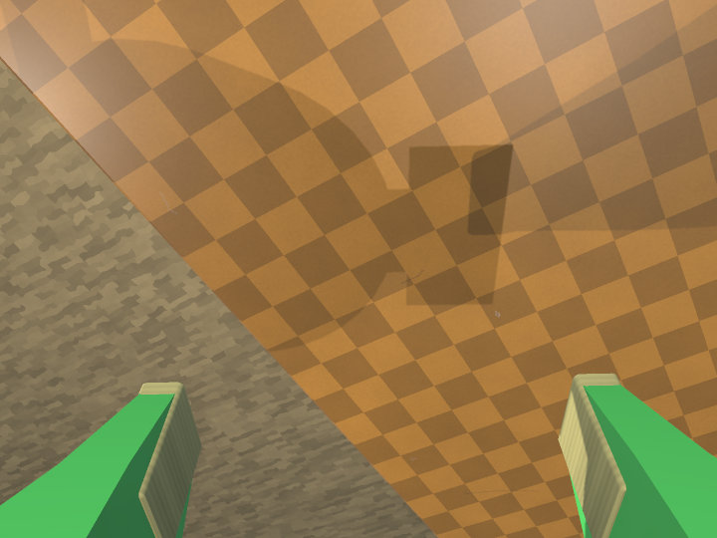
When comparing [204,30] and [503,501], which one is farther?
[503,501]

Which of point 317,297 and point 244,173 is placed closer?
point 244,173

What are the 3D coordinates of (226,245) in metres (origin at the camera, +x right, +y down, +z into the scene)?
(-0.039, -0.007, 0.169)

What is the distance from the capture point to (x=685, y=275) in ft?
0.564

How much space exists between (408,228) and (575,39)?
2.50 inches

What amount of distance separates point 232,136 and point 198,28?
0.027m

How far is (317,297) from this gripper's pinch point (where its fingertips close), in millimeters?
64

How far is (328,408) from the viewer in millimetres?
210

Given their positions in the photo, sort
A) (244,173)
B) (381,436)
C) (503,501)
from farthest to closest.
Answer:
(503,501)
(381,436)
(244,173)

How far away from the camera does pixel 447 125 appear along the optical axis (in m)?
0.147

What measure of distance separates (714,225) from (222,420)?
1317 millimetres

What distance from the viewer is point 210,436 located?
4.553 feet

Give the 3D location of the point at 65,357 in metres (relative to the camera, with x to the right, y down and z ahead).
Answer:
(-0.637, 0.192, 1.243)

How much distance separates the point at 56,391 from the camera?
130.7 centimetres

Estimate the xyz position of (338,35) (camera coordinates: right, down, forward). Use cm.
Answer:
(-0.5, -5.5, 13.5)

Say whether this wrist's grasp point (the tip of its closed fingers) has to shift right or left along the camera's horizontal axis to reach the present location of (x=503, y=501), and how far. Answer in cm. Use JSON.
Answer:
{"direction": "right", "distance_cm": 5.7}

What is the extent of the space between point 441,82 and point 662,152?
6.2 centimetres

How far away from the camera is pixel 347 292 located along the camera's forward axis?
17.8 cm

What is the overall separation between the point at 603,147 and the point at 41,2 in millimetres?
141

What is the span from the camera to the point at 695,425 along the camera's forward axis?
210 millimetres

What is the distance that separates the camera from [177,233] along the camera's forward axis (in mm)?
167

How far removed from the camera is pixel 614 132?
0.147 metres

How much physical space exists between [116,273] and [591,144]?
1.098 metres

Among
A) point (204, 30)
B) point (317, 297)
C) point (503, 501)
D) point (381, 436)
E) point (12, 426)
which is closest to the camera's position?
point (204, 30)

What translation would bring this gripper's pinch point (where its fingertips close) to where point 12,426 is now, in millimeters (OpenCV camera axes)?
(-841, 351, 1262)

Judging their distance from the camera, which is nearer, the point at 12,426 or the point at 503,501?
the point at 503,501

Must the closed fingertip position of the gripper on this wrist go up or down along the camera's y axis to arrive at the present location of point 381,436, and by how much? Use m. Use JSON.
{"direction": "down", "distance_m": 0.034}
